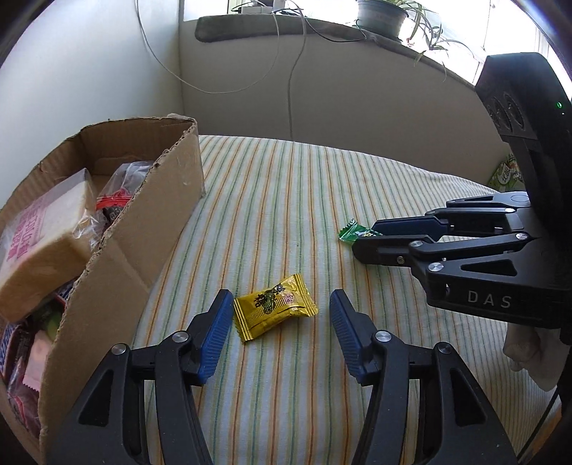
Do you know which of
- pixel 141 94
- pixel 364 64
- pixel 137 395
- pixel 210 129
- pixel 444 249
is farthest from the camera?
pixel 210 129

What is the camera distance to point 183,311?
0.366 ft

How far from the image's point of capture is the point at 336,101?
466 mm

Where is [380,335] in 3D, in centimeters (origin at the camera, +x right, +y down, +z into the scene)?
(3.8, 3.8, 7.4)

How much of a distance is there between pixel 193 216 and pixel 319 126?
1.614 feet

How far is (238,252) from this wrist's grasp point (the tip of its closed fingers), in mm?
39

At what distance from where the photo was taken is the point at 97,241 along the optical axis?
8.1cm

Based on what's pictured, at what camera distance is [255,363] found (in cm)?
9.9

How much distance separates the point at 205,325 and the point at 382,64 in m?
0.613

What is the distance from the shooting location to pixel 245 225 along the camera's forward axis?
154 mm

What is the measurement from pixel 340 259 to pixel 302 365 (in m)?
0.074

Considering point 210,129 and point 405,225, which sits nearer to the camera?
point 405,225

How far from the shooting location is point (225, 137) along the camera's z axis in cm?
22.8

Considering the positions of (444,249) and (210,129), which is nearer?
(444,249)

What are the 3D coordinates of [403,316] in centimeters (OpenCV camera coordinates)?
(7.9, 5.1, 12.1)

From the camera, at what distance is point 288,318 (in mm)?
117

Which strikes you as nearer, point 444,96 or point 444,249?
point 444,249

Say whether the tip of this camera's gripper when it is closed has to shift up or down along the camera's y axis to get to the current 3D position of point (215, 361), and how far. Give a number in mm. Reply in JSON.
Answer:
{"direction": "down", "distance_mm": 18}

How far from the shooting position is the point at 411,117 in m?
0.472

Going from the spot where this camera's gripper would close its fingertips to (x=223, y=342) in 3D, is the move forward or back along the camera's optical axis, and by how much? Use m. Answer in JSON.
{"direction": "back", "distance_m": 0.036}

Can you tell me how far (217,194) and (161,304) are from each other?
9.7 cm

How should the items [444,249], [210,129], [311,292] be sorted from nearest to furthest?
[444,249], [311,292], [210,129]

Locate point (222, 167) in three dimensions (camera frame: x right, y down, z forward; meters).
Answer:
(-0.056, -0.066, 0.195)

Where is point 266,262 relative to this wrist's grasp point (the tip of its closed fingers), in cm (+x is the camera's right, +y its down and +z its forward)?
(-1.0, -1.9, 0.7)

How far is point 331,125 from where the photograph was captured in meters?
0.520

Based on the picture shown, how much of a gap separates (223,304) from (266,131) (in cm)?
54.8

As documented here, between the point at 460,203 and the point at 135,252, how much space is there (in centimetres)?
20.6
